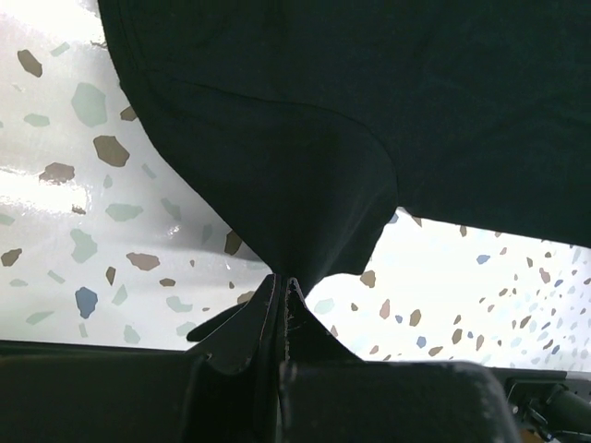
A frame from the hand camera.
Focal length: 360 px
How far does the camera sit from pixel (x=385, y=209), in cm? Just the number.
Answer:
30.1
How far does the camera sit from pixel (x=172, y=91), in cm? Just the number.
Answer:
22.3
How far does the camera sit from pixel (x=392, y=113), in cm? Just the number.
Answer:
28.1
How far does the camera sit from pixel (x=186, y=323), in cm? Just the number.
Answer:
26.2
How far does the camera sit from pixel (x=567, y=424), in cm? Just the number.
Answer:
43.5
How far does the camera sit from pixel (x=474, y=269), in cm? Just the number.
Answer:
37.0
